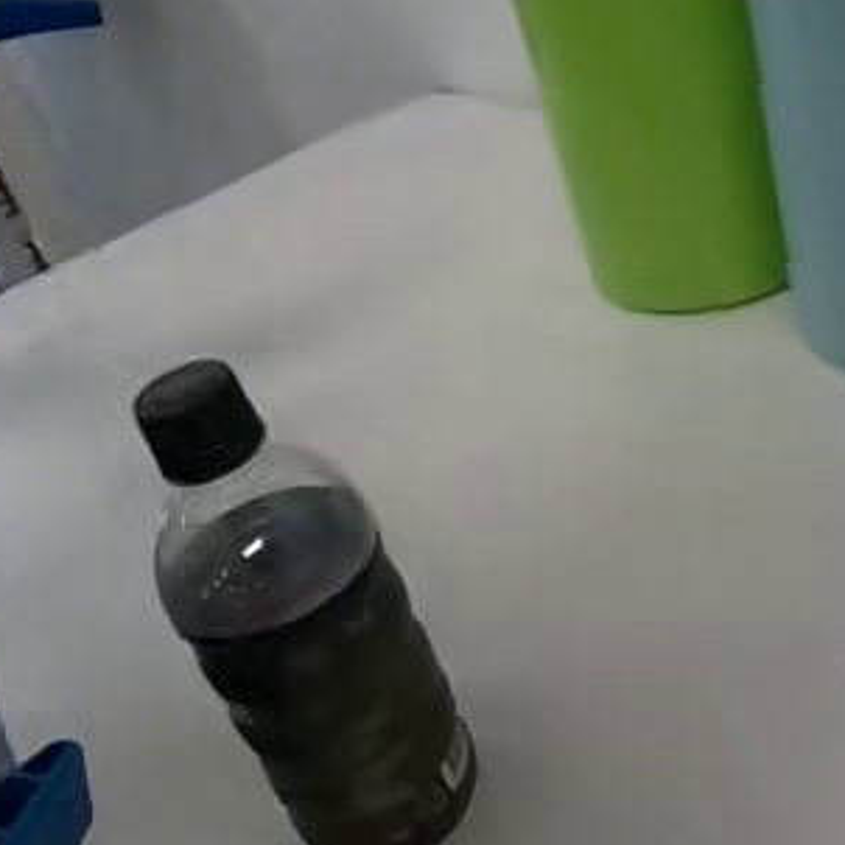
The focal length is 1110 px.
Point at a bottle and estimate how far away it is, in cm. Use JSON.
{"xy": [275, 583], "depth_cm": 31.0}
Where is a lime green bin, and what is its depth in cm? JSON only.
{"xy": [636, 23], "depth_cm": 53.4}
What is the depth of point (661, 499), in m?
0.498
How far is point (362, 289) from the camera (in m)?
0.771
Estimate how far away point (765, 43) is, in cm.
48.0
